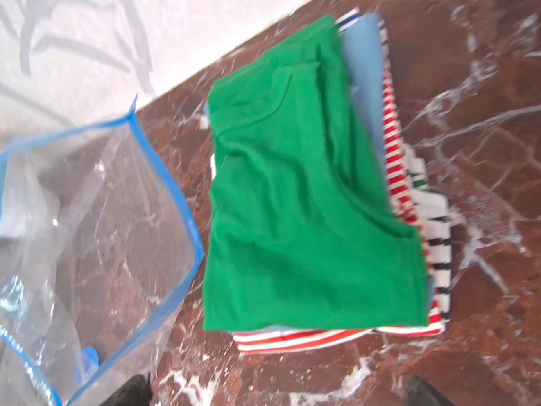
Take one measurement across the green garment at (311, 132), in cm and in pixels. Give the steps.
Physical size ≈ 27.4 cm
Opposite edges: (309, 27), (316, 328)
Apparent size = sqrt((316 - 309)^2 + (328 - 27)^2) = 301 px
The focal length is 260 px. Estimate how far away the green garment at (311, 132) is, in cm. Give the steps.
Distance = focal length * physical size / apparent size = 260 * 27.4 / 301 = 23.7 cm
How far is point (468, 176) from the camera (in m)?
0.236
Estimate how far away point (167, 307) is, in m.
0.355
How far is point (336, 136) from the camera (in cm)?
22.9
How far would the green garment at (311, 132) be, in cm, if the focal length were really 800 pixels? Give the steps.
Distance = focal length * physical size / apparent size = 800 * 27.4 / 301 = 72.8 cm
